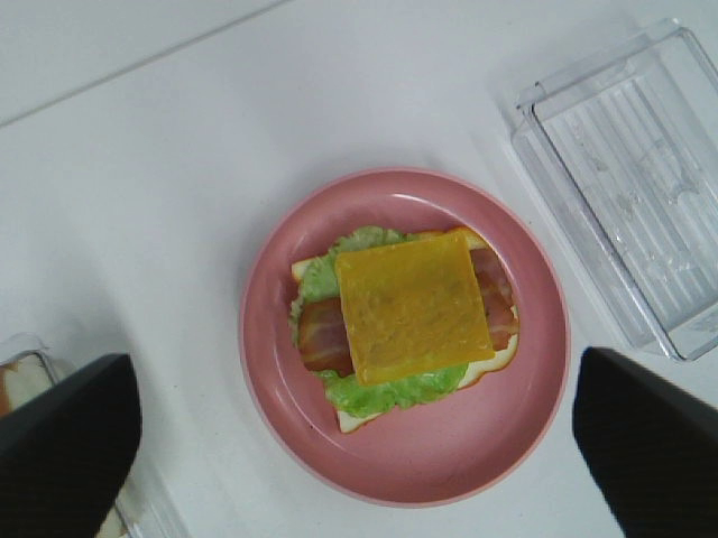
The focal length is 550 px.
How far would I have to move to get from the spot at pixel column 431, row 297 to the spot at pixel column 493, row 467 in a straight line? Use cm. 11.1 cm
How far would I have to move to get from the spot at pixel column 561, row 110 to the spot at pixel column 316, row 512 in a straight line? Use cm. 32.8 cm
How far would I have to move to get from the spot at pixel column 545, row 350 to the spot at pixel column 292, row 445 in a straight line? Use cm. 17.3 cm
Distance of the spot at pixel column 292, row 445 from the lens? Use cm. Roughly 33.4 cm from the viewpoint.
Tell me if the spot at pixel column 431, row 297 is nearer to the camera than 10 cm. Nope
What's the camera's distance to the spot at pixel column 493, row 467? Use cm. 34.1 cm or so.
